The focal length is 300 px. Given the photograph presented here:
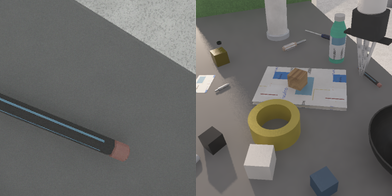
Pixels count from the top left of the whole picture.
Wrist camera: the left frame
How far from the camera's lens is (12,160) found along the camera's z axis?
0.618ft

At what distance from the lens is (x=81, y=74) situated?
18.4 centimetres

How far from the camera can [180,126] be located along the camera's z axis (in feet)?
0.671

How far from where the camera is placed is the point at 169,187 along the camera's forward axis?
0.213m

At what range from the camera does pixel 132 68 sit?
0.189m
